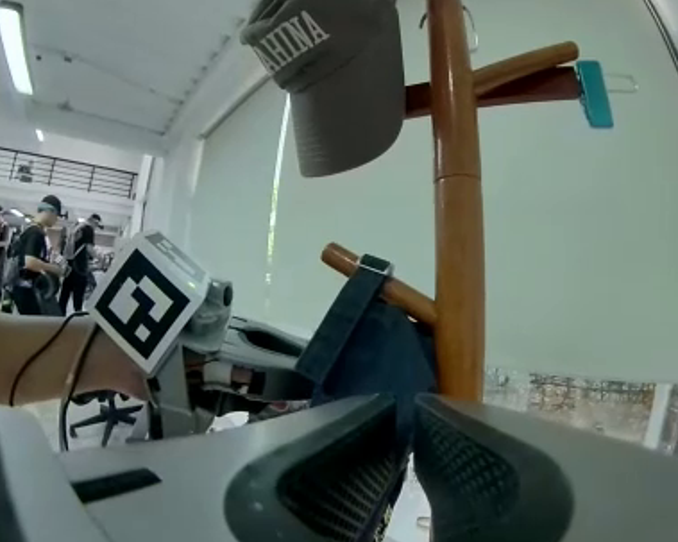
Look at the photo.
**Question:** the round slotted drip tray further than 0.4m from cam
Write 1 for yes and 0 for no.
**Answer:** The camera can't see the round slotted drip tray from here.

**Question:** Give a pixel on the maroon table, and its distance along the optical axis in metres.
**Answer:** I don't see any maroon table in this image.

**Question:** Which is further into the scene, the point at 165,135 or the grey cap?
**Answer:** The point at 165,135 is the farther one.

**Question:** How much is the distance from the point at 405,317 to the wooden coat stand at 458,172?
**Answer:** Around 0.096m, point to point.

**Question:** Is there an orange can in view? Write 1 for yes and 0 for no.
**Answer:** 0

